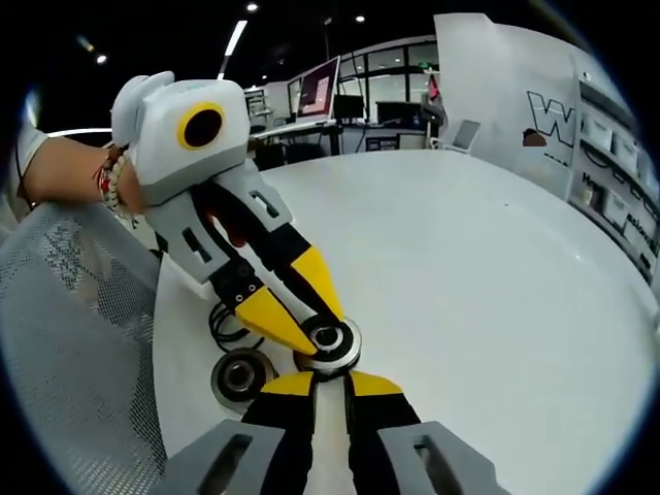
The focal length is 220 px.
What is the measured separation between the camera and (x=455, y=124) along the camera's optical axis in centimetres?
164.1

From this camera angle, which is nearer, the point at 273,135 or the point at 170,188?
the point at 170,188

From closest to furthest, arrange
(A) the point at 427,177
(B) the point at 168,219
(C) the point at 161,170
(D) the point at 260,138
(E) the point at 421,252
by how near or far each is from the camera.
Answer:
(C) the point at 161,170 → (B) the point at 168,219 → (E) the point at 421,252 → (A) the point at 427,177 → (D) the point at 260,138

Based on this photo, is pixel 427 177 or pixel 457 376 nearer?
pixel 457 376

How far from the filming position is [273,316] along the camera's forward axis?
0.352 feet

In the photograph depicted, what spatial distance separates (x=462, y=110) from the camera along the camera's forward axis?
4.879ft

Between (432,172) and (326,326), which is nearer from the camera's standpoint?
(326,326)

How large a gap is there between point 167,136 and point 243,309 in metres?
0.10

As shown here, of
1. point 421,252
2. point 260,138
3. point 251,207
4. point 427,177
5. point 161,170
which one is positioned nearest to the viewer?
point 161,170

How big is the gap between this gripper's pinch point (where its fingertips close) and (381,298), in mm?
69

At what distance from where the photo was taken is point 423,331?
146 millimetres

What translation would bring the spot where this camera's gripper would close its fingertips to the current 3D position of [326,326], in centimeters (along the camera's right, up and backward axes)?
(-0.7, 2.3, -0.6)

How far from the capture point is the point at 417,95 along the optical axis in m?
2.46

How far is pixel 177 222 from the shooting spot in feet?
0.33

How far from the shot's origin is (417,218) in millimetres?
281

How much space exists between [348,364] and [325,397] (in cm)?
2.6

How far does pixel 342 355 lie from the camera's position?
117 millimetres

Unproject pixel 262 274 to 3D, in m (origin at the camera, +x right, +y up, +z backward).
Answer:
(-0.067, -0.010, -0.203)

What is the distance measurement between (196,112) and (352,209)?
25.2cm

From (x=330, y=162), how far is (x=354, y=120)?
2.36 meters

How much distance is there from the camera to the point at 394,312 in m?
0.16

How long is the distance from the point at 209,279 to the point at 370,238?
0.18 metres

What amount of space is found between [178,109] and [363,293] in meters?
0.18

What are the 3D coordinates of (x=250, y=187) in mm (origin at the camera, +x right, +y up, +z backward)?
(-54, 52, -132)

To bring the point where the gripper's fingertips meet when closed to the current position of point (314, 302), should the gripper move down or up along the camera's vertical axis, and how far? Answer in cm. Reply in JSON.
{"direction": "up", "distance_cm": 3.8}

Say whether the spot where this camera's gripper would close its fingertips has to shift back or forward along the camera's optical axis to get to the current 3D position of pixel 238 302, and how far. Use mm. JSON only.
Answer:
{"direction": "back", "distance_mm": 23}

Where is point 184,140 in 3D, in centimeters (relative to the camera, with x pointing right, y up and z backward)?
(-7.3, 6.1, -7.7)
